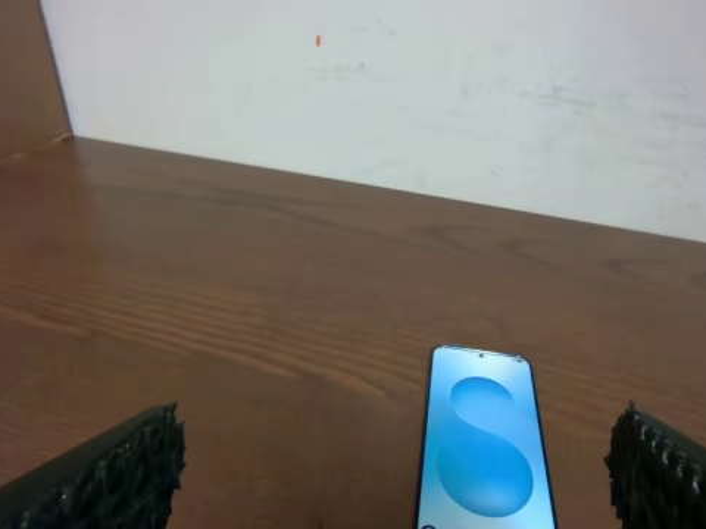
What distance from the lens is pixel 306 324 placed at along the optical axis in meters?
0.384

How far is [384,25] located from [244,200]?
0.252 m

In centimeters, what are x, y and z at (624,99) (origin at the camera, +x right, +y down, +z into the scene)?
(30.1, -18.4, 50.0)

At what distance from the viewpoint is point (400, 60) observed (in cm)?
54.4

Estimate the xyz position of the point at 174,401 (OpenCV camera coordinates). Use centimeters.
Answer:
(-11.2, 8.7, 31.4)

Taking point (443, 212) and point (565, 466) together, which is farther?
point (443, 212)

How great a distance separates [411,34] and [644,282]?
0.368m

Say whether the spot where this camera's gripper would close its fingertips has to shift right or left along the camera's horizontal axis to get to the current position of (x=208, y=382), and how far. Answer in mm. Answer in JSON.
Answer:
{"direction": "left", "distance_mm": 104}

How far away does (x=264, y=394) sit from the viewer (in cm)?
32.0

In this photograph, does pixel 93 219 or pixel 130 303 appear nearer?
pixel 130 303

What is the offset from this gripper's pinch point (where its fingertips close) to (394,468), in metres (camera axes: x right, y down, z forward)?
(0.016, 0.085, 0.182)

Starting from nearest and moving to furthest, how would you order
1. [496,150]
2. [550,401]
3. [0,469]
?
[0,469]
[550,401]
[496,150]

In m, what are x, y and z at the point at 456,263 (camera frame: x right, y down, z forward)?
(0.105, -0.001, 0.473)

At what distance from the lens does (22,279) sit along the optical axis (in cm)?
41.6

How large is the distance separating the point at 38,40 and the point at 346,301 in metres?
0.543

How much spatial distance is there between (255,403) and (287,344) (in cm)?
5.9

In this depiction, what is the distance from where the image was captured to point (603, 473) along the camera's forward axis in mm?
275

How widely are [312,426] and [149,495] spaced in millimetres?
220

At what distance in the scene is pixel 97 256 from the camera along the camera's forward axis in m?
0.452

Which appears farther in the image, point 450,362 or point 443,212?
point 443,212

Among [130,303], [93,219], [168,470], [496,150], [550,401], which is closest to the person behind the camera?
[168,470]

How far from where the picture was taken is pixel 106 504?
0.253 ft

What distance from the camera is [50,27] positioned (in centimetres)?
63.7

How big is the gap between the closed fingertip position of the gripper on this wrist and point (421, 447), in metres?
0.208

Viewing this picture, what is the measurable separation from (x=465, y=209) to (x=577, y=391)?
0.301 m

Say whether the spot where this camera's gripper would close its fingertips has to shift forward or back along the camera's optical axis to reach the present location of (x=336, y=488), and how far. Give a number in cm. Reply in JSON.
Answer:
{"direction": "forward", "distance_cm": 17.0}

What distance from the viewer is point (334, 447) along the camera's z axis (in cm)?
28.7
